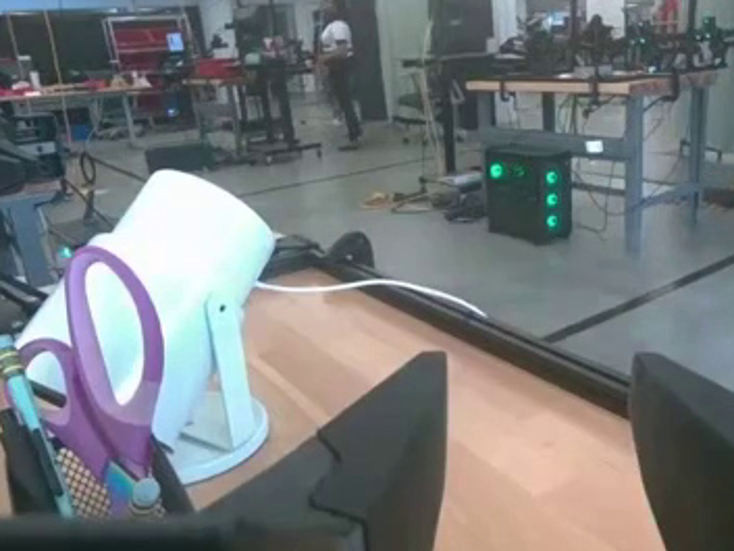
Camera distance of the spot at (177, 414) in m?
0.39 m
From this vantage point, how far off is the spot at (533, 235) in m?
3.37 m
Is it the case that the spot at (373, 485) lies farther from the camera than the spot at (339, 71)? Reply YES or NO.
NO
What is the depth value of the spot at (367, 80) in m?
4.83 m
